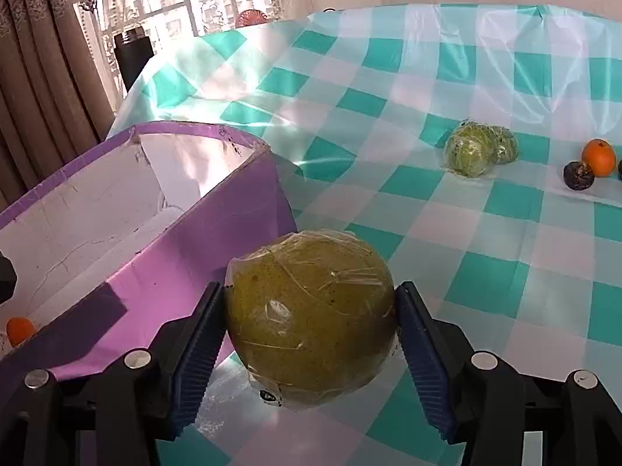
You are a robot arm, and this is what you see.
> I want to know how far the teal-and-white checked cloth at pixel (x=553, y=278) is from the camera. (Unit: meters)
0.229 meters.
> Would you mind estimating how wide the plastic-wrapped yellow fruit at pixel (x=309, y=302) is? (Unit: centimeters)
5.4 centimeters.
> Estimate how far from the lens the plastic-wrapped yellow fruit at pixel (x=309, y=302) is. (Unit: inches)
3.9 inches.
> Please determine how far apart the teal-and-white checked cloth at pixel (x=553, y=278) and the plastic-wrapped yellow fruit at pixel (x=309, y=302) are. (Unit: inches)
9.1 inches.
